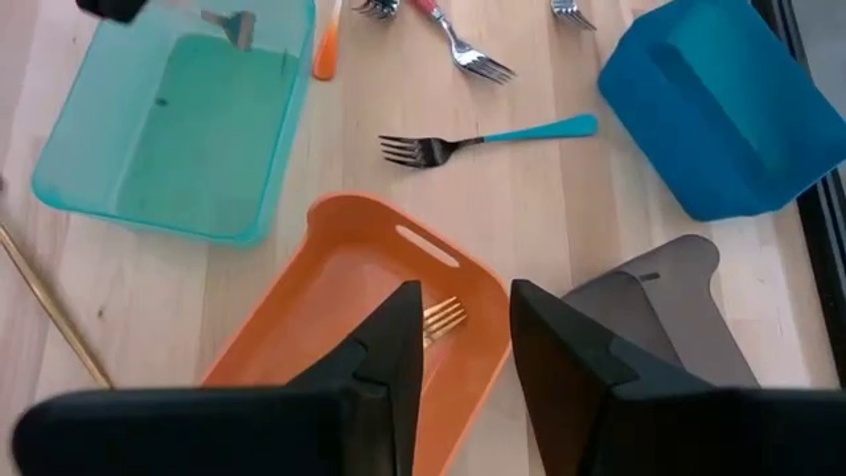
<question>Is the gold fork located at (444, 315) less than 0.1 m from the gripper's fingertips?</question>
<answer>no</answer>
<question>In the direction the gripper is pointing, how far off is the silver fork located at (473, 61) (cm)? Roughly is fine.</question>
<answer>32 cm or so.</answer>
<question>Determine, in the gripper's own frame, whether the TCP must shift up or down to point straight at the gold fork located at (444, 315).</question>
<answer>In gripper coordinates, pointing straight at the gold fork located at (444, 315) requires the gripper to move down.</answer>
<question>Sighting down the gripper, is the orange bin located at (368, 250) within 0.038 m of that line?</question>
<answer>no</answer>
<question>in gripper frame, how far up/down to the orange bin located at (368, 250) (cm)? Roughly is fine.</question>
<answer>The up/down offset of the orange bin located at (368, 250) from the tool axis, in gripper coordinates, is 7 cm down.</answer>
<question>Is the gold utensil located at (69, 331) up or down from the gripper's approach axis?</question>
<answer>The gripper should go down.</answer>
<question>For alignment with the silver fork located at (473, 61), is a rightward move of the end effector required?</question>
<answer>yes</answer>
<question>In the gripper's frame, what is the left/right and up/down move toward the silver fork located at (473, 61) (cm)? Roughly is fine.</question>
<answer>Go 3 cm to the right and 7 cm up.</answer>
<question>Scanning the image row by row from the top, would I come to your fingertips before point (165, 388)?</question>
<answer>Yes.</answer>
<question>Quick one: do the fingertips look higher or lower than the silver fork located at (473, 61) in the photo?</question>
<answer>The fingertips are lower in the photo.</answer>
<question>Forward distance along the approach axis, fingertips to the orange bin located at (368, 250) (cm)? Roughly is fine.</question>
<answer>20 cm more.</answer>
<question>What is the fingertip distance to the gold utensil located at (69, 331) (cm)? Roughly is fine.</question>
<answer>Estimated at 30 cm.</answer>
